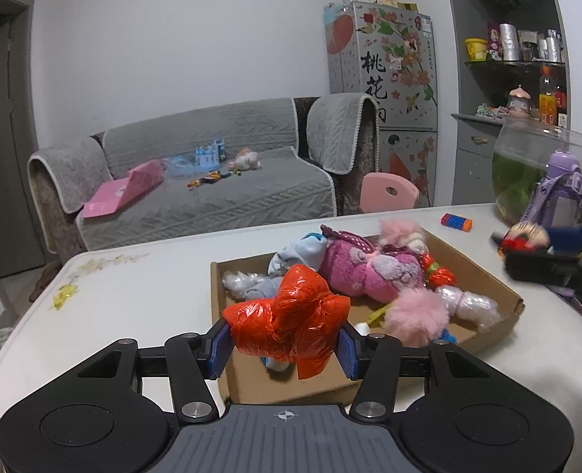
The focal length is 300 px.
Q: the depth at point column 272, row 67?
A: 163 centimetres
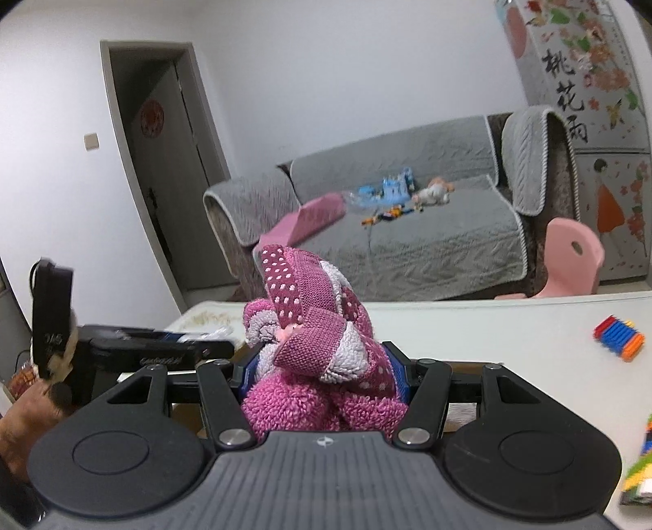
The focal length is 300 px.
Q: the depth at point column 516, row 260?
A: 88 centimetres
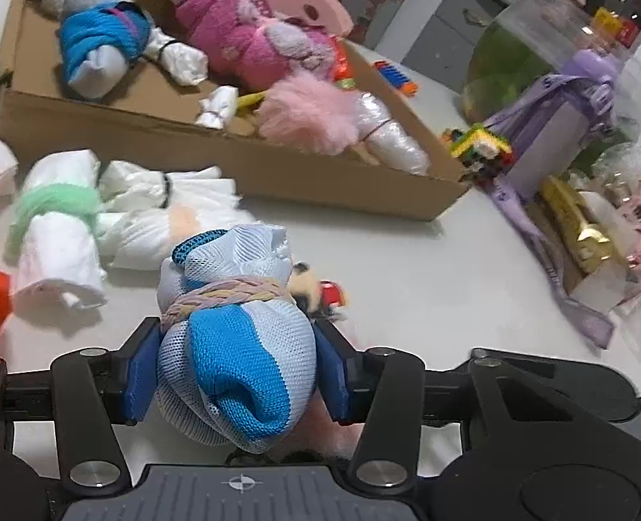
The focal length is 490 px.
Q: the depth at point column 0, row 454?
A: 6 centimetres
